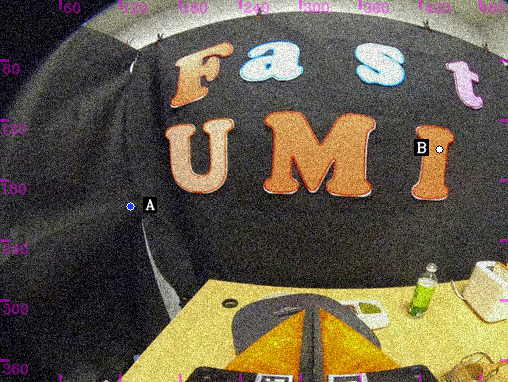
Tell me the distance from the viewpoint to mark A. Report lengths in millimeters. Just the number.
914
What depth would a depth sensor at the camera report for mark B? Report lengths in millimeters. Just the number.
552
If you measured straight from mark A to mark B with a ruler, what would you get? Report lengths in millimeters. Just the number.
1272
